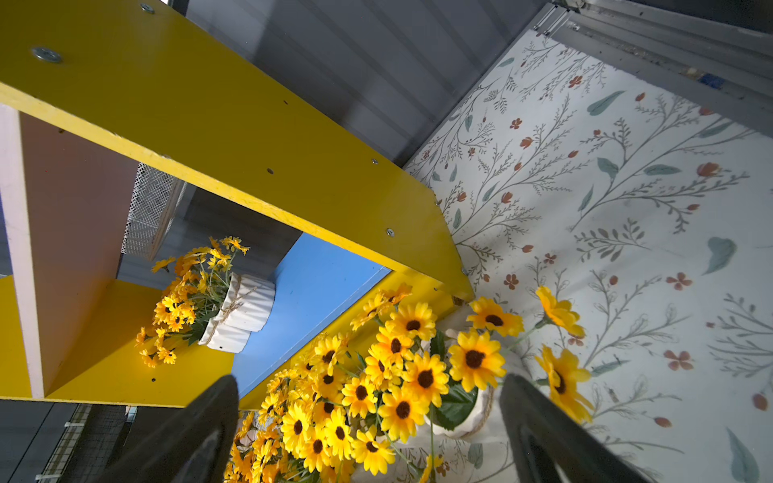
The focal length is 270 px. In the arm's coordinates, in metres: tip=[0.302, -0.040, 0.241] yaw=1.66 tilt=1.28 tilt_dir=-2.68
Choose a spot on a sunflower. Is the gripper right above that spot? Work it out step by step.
Sunflower: at (476, 358)
Spot straight below the gripper: (603, 429)
Offset right in the image ≈ -0.021 m
Offset up in the image ≈ 0.032 m
Image right, in the arm's axes = (cos(yaw), sin(yaw)) = (cos(1.66), sin(1.66)) = (-0.089, 0.996)
Image up, in the arm's axes = (-sin(yaw), cos(yaw)) = (-0.996, -0.089)
Move = offset right × image right + offset up × image up = -0.021 × (-0.089, 0.996) + 0.032 × (-0.996, -0.089) = (-0.030, -0.024) m
Goal = tip + move = (0.302, -0.040) + (-0.030, -0.024) = (0.272, -0.064) m
Length of the move = √((-0.030)² + (-0.024)²) = 0.038 m
Lined up (within 0.02 m)? 0.038 ≥ 0.02, so no
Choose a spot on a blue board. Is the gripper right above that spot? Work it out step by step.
Blue board: at (323, 277)
Spot straight below the gripper: (603, 429)
Offset right in the image ≈ -0.223 m
Offset up in the image ≈ 0.168 m
Image right, in the arm's axes = (cos(yaw), sin(yaw)) = (cos(1.66), sin(1.66)) = (-0.089, 0.996)
Image up, in the arm's axes = (-sin(yaw), cos(yaw)) = (-0.996, -0.089)
Move = offset right × image right + offset up × image up = -0.223 × (-0.089, 0.996) + 0.168 × (-0.996, -0.089) = (-0.147, -0.237) m
Goal = tip + move = (0.302, -0.040) + (-0.147, -0.237) = (0.155, -0.277) m
Length of the move = √((-0.147)² + (-0.237)²) = 0.279 m
Lined up (within 0.02 m)? 0.279 ≥ 0.02, so no
